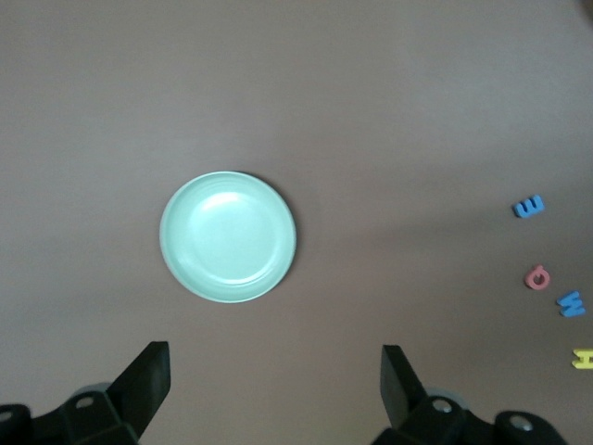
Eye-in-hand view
* **the mint plate at (228, 236) camera depth:** 555 millimeters
* **depth at pixel (51, 422):** 102 millimeters
* **pixel (431, 44) vs pixel (236, 395) closest:** Pixel (431, 44)
* **pixel (292, 322) camera range:** 582 millimeters
* **pixel (557, 399) depth value:** 595 millimeters
* **depth of pixel (540, 334):** 576 millimeters
